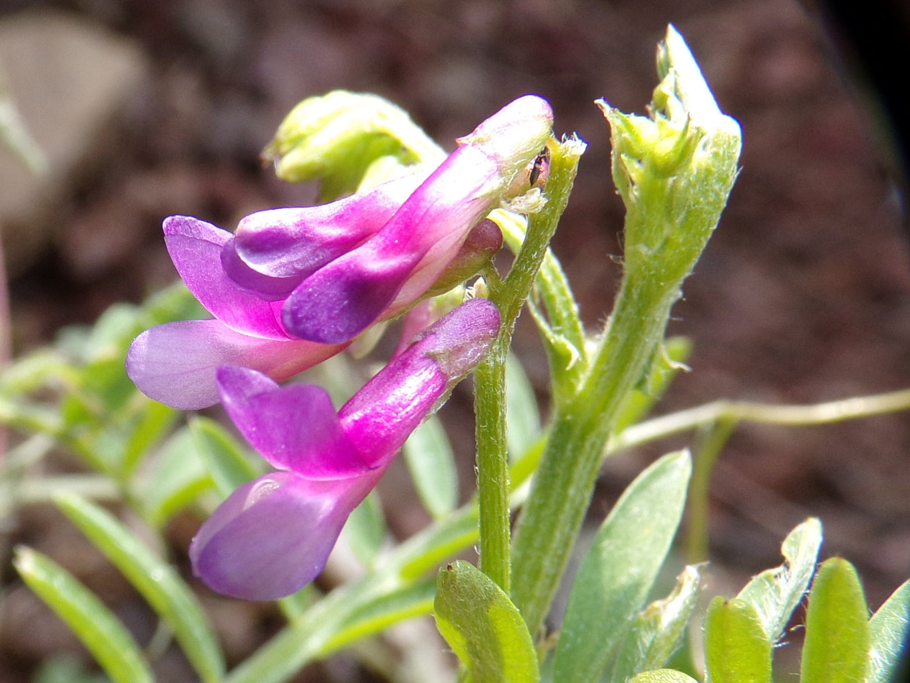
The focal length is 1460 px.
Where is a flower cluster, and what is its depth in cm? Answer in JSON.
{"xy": [312, 321], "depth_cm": 4.9}
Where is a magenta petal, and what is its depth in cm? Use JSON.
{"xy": [203, 353], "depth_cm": 5.4}
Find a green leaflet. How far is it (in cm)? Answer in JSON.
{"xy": [785, 579], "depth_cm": 5.6}
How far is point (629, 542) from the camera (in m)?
0.063
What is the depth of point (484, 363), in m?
0.052
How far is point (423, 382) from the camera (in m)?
0.053
